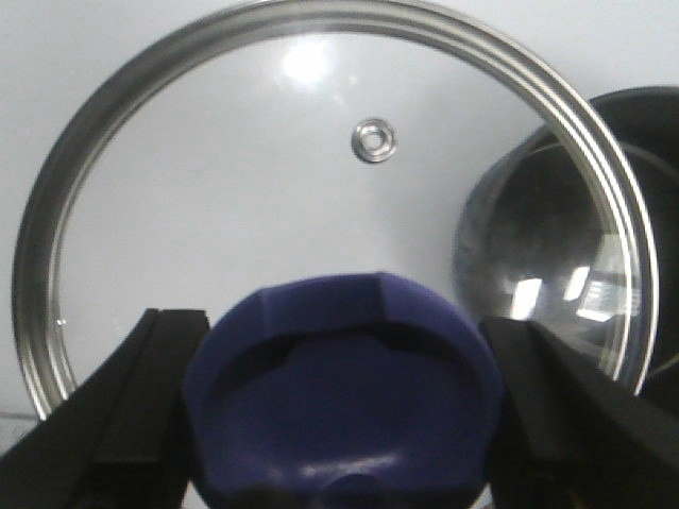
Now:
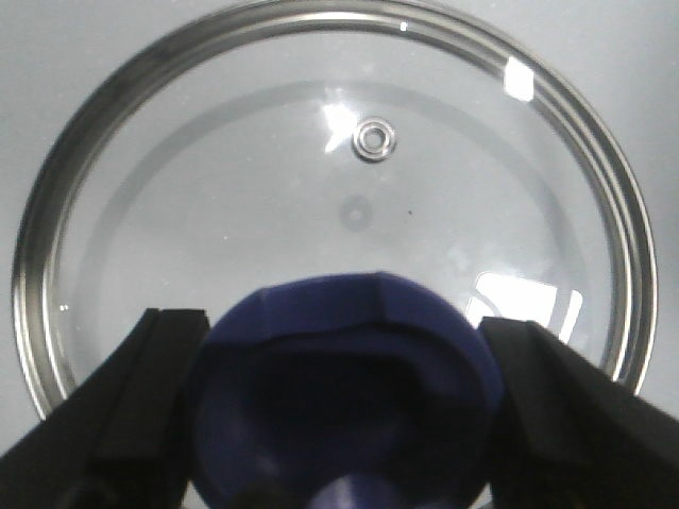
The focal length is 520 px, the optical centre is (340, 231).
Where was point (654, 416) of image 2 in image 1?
on the gripper
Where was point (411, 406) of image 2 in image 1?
moved
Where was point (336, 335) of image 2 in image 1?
moved
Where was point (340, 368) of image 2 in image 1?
moved
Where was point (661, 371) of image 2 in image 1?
hidden
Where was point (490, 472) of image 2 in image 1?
on the gripper
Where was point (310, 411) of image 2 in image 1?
moved
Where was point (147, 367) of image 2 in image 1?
on the gripper
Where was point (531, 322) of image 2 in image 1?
on the gripper
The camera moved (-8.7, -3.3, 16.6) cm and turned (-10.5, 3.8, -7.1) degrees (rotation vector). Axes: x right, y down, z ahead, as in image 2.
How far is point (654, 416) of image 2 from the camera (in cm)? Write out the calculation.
Same point in image 1: it moves with the camera, so can't triangulate
Depth by eye ≈ 7.6 cm
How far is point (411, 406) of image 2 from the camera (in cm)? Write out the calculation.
Same point in image 1: it moved, so can't triangulate
Depth by eye ≈ 8.6 cm
